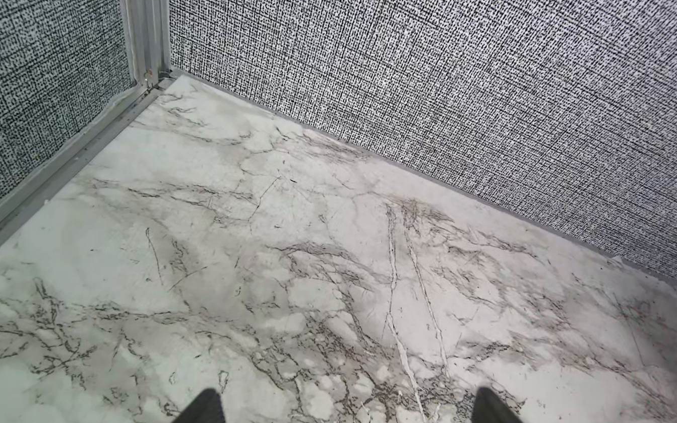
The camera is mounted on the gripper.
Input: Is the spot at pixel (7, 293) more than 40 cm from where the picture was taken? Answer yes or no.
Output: no
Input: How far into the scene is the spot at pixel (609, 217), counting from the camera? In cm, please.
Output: 56.4
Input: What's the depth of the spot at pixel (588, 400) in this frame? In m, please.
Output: 0.379
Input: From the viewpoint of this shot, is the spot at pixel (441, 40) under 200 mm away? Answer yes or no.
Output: no
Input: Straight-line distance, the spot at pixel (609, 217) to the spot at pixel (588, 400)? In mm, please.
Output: 319
